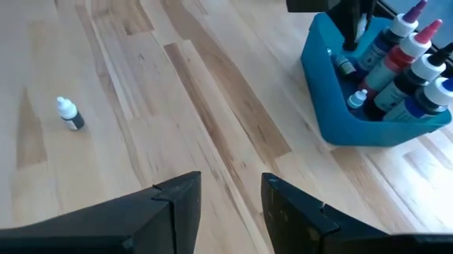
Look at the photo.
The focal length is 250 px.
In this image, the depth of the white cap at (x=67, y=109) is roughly 270mm.
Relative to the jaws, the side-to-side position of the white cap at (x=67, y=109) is 166mm to the left.
